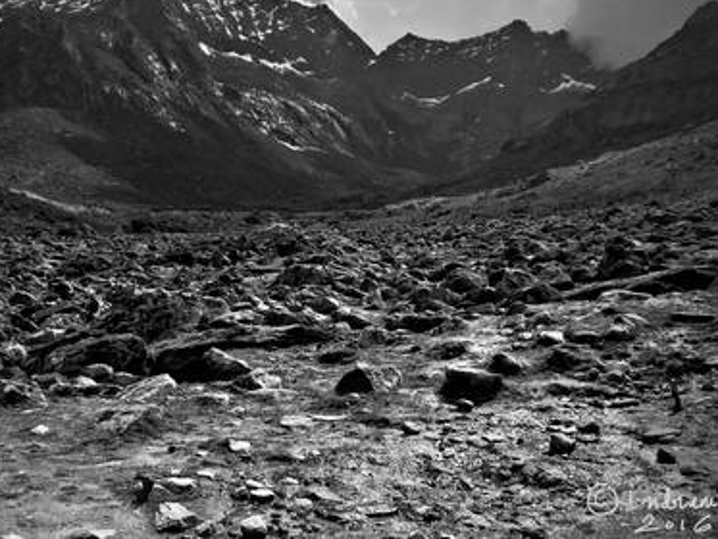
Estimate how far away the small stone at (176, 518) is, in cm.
568.8
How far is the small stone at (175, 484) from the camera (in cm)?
634.0
